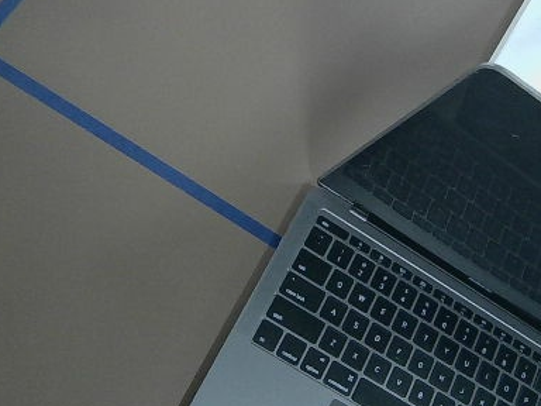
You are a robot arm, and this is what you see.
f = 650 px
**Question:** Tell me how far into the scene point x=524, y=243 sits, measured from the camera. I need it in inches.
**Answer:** 16.5 inches

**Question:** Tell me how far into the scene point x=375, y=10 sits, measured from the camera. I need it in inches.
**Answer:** 20.7 inches

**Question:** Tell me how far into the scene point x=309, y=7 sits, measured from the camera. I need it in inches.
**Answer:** 20.2 inches

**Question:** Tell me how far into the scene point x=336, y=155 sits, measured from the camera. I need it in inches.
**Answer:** 19.7 inches

